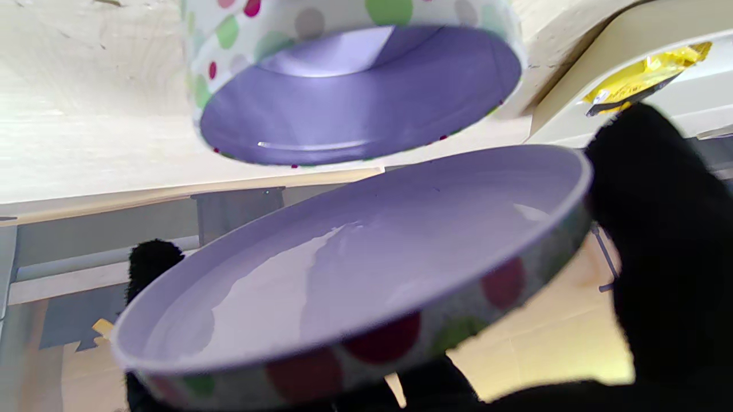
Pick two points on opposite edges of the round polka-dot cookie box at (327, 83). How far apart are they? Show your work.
True span ≈ 11.7 cm
Opposite edges: (188, 83), (520, 83)
Apparent span = 520 - 188 = 332 px
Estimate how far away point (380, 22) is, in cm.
7.3
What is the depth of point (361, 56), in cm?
17.8
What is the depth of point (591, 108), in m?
0.317
